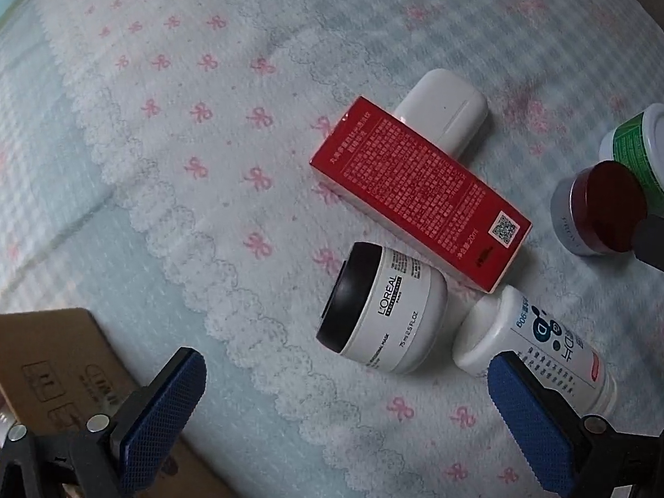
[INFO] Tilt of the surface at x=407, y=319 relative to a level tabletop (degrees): 4 deg
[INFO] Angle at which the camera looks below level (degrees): 86 deg
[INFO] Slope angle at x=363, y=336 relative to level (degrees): 24 deg
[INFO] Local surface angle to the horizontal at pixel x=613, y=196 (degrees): 6 deg
